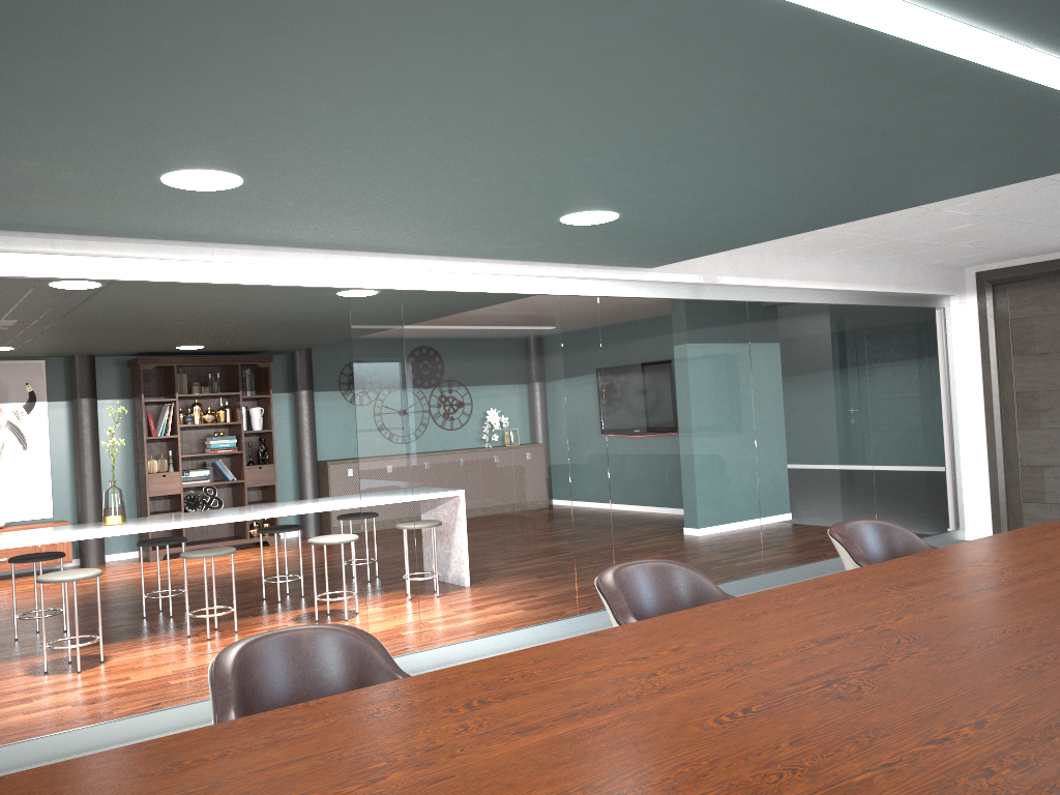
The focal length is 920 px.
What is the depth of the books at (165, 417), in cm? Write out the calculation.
Edges: (167, 403), (160, 436)
True span ≈ 33.8 cm
Apparent span = √((167 - 160)² + (436 - 403)²) = 34 px
Depth = focal length · true span / apparent span = 920 · 33.8 / 34 = 914.6 cm
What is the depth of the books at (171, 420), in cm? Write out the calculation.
Edges: (172, 403), (168, 436)
True span ≈ 32.6 cm
Apparent span = √((172 - 168)² + (436 - 403)²) = 33 px
Depth = focal length · true span / apparent span = 920 · 32.6 / 33 = 908.8 cm
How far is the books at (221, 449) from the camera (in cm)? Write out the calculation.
Edges: (204, 449), (237, 449)
True span ≈ 34.0 cm
Apparent span = 237 - 204 = 33 px
Depth = focal length · true span / apparent span = 920 · 34.0 / 33 = 947.9 cm
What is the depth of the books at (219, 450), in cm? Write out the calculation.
Edges: (204, 451), (237, 450)
True span ≈ 33.8 cm
Apparent span = √((237 - 204)² + (451 - 450)²) = 33 px
Depth = focal length · true span / apparent span = 920 · 33.8 / 33 = 942.3 cm
